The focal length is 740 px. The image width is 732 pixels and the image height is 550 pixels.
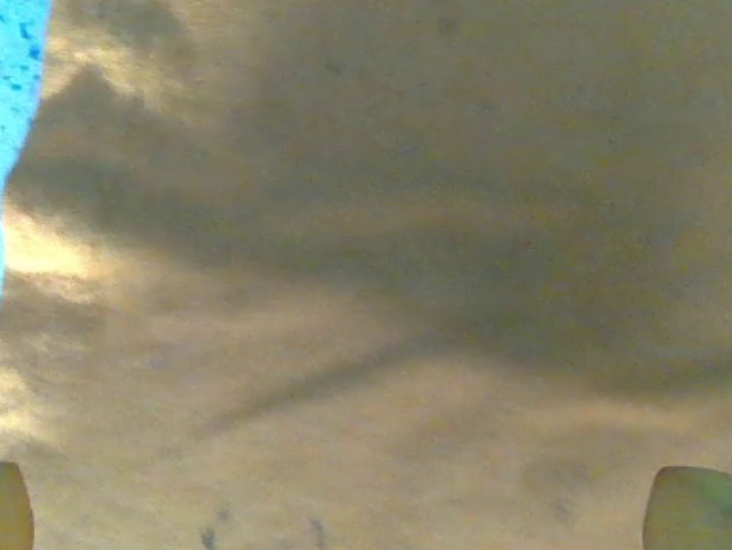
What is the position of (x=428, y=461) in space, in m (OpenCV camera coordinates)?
(0.011, 0.033, 0.134)

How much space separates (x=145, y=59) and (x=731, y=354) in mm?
113

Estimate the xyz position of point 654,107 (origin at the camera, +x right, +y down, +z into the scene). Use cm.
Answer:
(4.6, -2.7, 11.9)

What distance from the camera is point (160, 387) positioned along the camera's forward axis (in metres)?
0.142

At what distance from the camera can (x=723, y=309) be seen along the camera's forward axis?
0.398ft

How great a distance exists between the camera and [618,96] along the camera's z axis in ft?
0.391

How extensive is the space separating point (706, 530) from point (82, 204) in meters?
0.115

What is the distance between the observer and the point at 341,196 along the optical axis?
129 mm

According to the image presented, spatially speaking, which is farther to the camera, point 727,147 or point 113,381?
point 113,381

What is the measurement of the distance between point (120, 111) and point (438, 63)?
2.35 inches

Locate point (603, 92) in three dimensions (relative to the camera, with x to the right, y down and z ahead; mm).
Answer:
(38, -29, 119)

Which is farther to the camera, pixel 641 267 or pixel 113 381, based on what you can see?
pixel 113 381

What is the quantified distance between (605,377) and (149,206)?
0.086 m

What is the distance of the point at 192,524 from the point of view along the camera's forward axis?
145mm

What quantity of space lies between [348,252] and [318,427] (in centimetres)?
3.3

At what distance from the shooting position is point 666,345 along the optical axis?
4.86 inches

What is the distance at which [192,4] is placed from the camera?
130 millimetres

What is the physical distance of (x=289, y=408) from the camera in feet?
0.450

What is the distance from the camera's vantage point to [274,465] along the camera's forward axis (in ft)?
0.458

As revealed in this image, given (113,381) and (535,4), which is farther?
(113,381)

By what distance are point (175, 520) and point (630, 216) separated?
101 millimetres
